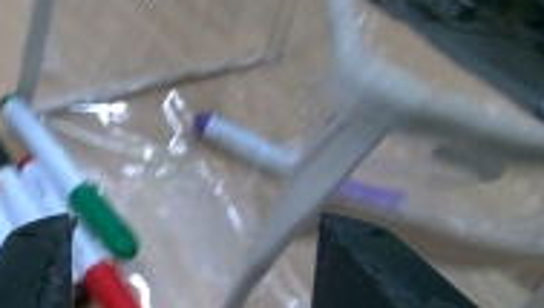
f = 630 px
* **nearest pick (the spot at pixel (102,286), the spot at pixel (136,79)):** the spot at pixel (102,286)
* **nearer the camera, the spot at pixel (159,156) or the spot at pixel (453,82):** the spot at pixel (159,156)
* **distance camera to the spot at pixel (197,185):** 36.7 centimeters
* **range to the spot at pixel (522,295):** 37.4 centimeters
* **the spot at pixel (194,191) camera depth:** 36.3 centimeters
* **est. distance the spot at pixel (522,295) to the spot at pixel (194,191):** 19.0 centimeters
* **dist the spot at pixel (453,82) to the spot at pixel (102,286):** 33.2 centimeters
